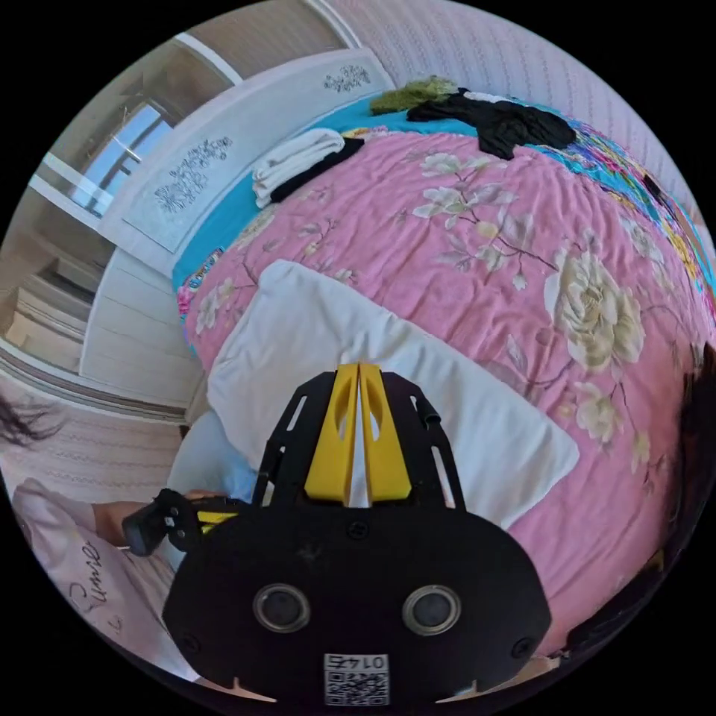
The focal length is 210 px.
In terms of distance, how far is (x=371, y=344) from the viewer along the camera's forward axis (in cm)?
20.7

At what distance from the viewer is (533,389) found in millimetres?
152

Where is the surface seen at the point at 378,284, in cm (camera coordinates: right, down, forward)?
(2.0, -9.5, 23.2)

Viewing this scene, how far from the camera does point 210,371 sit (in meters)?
0.311

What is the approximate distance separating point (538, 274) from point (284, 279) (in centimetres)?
31.9

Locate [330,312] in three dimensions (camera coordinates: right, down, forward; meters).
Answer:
(-0.034, -0.062, 0.232)

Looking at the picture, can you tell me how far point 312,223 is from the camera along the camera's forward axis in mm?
313

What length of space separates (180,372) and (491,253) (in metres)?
1.542

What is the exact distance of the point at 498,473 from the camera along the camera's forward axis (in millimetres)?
134

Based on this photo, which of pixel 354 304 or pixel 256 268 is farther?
pixel 256 268

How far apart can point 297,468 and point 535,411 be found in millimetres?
176

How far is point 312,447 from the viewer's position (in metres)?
0.072

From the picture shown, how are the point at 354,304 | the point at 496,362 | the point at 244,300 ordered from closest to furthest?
the point at 496,362 → the point at 354,304 → the point at 244,300

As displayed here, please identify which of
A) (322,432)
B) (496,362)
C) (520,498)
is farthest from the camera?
(496,362)

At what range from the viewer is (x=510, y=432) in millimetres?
136

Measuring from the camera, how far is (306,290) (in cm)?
24.9

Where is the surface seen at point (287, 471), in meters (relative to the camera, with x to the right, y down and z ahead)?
(-0.025, 0.035, 0.063)

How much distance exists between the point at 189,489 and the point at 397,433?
405mm

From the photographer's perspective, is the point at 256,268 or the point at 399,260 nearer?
the point at 399,260

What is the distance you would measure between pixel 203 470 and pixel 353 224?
0.473 metres

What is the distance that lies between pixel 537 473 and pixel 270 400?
0.929 feet

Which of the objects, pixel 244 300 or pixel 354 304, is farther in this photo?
pixel 244 300

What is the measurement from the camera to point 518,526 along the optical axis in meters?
0.121
